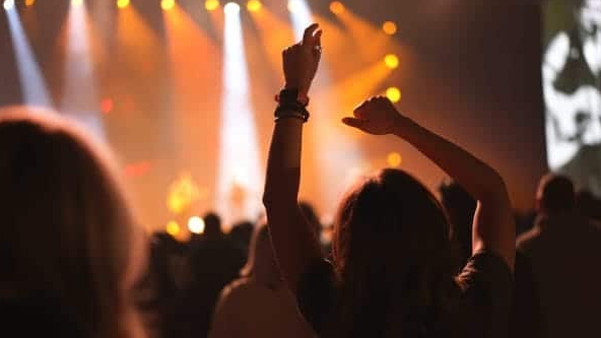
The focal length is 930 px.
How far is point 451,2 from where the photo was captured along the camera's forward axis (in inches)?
538

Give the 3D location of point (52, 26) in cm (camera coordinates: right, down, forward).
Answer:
(-346, -198, 1294)

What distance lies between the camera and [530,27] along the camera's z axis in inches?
521

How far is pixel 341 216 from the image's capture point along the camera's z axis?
1936 mm

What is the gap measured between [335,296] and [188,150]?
12161mm

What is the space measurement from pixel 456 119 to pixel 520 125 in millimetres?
937

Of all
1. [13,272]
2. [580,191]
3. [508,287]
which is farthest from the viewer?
[580,191]

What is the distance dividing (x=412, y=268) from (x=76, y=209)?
2.49 feet

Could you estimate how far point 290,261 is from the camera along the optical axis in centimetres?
198

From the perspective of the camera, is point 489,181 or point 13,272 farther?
point 489,181

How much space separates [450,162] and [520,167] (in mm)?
11354

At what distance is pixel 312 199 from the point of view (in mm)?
13836

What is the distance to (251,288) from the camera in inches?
144

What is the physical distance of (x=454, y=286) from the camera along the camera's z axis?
6.28ft

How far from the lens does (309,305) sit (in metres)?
1.93

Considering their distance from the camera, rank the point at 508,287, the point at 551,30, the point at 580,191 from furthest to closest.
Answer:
the point at 551,30
the point at 580,191
the point at 508,287

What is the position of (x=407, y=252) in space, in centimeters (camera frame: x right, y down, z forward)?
(21, 16, 184)

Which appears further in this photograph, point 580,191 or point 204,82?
point 204,82

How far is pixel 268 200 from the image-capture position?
6.63 ft

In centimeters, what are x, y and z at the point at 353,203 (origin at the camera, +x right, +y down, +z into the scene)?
(11, 7, 190)

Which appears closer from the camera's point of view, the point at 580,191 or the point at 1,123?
the point at 1,123

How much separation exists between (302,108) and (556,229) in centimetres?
263

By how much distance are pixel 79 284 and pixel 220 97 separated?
41.4 feet
